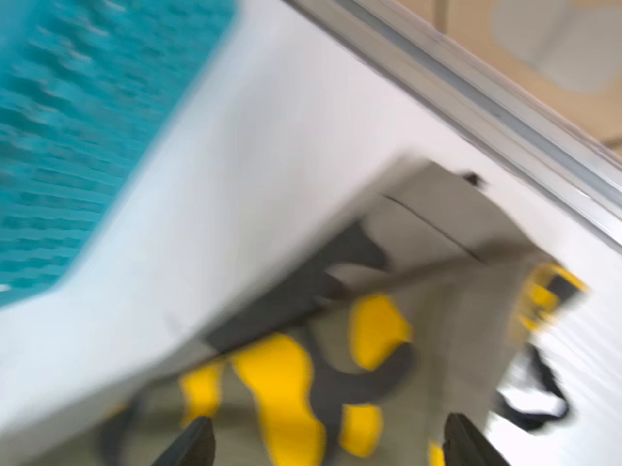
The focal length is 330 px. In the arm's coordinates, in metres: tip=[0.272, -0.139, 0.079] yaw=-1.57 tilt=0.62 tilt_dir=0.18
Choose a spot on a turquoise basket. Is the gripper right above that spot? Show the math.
Turquoise basket: pixel (25, 73)
Where the gripper would land: (339, 380)
Offset right in the picture: about -0.095 m
Offset up in the picture: about 0.105 m
Picture right, in the arm's axes = (cos(yaw), sin(yaw)) = (cos(-1.57), sin(-1.57)) = (0.001, -1.000)
Picture up, in the arm's axes = (-sin(yaw), cos(yaw)) = (1.000, 0.001)
Move = offset right * picture right + offset up * picture up = -0.095 * (0.001, -1.000) + 0.105 * (1.000, 0.001) = (0.105, 0.095) m
New position = tip + move = (0.272, -0.139) + (0.105, 0.095) = (0.377, -0.044) m
Length of the move = sqrt(0.105^2 + 0.095^2) = 0.142 m
Lined up (within 0.02 m)? 0.142 >= 0.02, so no
